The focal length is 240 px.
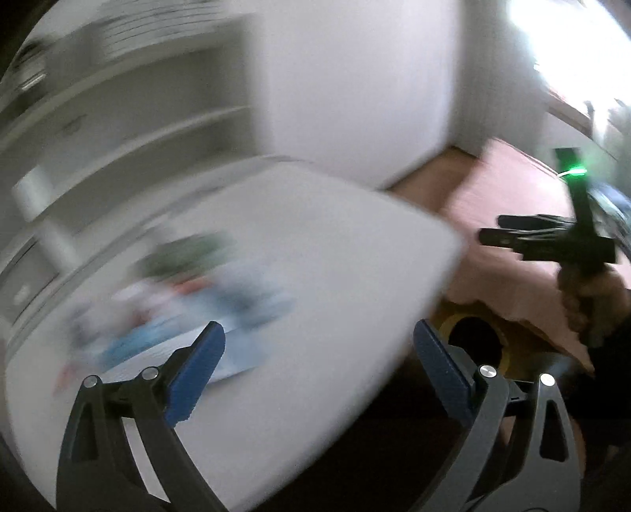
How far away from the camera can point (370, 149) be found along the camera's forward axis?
1.186 m

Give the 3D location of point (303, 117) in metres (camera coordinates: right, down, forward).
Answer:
(-0.046, -0.496, 0.771)

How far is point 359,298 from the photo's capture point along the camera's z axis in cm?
24.2

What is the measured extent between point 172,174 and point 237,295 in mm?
436

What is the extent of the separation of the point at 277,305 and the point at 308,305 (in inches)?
1.20

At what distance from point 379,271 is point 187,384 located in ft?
0.755

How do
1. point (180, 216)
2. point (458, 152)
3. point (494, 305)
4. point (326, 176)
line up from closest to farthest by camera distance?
point (180, 216), point (326, 176), point (494, 305), point (458, 152)

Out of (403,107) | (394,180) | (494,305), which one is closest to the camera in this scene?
(494,305)

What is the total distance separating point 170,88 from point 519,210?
131.3 centimetres

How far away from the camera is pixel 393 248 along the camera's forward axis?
0.958 ft

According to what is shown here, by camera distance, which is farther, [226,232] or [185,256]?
[226,232]

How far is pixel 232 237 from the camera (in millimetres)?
312

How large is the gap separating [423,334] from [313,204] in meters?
0.290

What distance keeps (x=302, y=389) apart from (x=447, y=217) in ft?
2.503

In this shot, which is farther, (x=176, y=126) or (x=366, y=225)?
(x=176, y=126)

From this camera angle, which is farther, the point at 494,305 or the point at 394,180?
the point at 394,180

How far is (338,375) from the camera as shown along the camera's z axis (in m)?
0.186

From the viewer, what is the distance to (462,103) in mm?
2018

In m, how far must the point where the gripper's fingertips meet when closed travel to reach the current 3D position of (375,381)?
0.100

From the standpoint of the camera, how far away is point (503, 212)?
2.492ft

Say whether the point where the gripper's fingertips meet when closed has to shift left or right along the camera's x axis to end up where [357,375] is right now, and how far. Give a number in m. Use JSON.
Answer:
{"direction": "right", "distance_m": 0.035}

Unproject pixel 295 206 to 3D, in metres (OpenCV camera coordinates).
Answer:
(-0.031, -0.074, 0.359)

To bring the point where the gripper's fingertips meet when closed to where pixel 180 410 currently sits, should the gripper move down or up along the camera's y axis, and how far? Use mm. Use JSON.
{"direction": "down", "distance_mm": 18}

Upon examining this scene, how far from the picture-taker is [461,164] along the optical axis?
2090mm

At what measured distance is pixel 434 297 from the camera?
0.242 meters

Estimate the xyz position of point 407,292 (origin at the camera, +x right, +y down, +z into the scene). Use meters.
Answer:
(0.097, 0.040, 0.244)

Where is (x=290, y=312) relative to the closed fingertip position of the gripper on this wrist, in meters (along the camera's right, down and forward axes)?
(-0.026, 0.021, 0.101)
